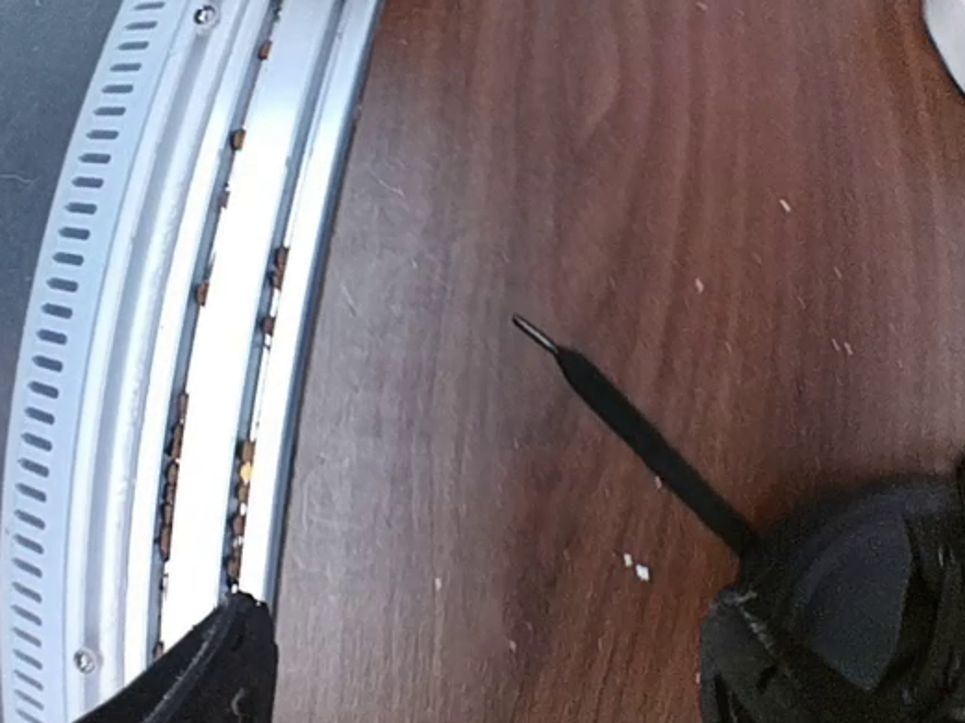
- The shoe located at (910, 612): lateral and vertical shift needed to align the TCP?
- Right: 13.5 centimeters; down: 6.4 centimeters.
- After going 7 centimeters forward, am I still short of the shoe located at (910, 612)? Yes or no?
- No.
